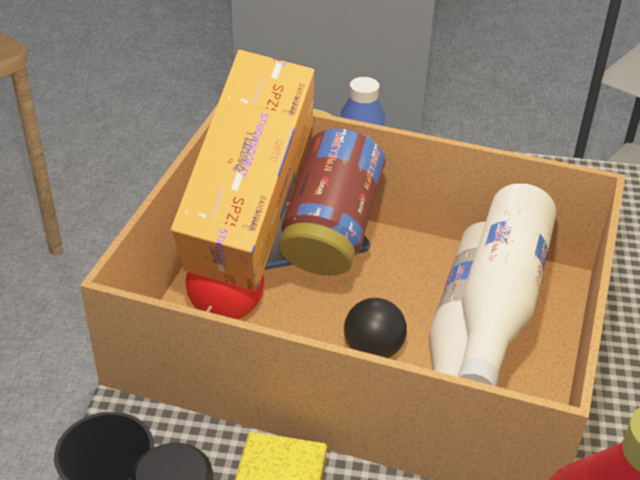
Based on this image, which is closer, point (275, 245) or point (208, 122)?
point (275, 245)

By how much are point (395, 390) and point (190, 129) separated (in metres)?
1.663

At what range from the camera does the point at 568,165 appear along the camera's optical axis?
0.905 metres

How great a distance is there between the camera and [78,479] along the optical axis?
2.356ft

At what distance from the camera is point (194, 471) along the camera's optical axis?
621mm

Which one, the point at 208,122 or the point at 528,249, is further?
the point at 208,122

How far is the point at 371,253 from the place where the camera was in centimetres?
98.2

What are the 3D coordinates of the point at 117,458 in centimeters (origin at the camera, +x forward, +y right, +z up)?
(73.4, -15.4, -16.6)

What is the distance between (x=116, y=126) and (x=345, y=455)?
5.434ft

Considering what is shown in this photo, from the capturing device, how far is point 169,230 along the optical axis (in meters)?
0.906

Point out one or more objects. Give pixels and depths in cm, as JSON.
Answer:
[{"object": "ball", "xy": [375, 327], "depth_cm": 83.4}, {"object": "jar", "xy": [332, 202], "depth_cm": 83.8}]

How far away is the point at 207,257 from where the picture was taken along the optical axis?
2.614 ft

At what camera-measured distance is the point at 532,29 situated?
2.711 meters

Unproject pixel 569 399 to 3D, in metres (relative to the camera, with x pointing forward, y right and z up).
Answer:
(0.837, 0.216, -0.138)

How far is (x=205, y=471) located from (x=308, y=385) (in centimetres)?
15.3

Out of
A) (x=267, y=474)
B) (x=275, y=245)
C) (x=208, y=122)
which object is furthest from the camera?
(x=208, y=122)

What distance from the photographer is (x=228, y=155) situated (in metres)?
0.787

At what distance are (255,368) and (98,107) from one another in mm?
1731
